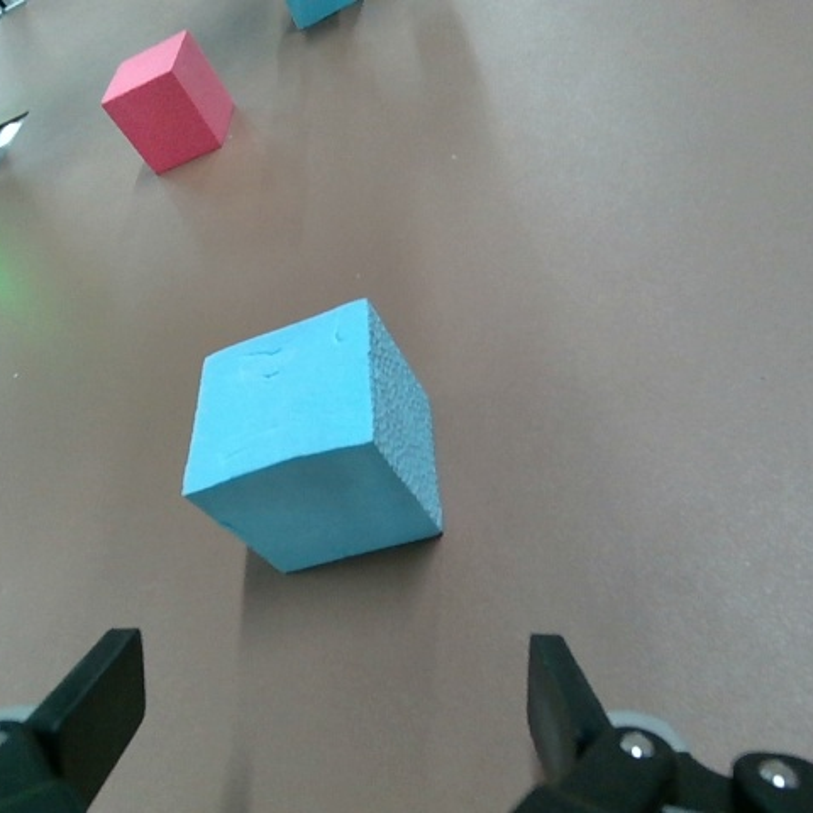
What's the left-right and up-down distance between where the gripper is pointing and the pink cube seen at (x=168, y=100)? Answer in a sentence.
I'd say 13.3 centimetres left and 23.5 centimetres up.
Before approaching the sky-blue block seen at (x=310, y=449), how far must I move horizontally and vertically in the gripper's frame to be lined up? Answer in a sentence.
Shift 1.0 centimetres left and 4.5 centimetres up.
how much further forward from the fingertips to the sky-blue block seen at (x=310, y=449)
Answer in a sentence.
I'd say 2.8 centimetres.
